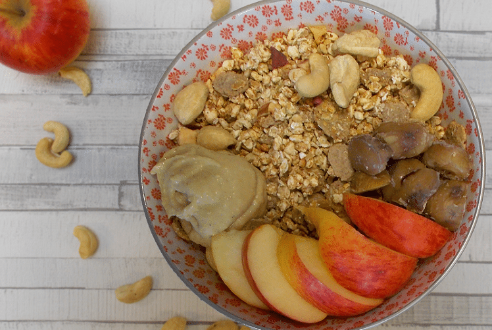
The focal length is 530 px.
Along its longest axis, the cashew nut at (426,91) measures 0.026 m.
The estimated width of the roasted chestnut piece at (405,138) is 0.017 m.
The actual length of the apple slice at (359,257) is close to 0.057 m.
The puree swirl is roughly 0.056 m across.
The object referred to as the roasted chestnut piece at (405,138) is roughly 0.026 m long.
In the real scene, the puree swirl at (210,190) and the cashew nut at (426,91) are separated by 0.111 m, point to point.
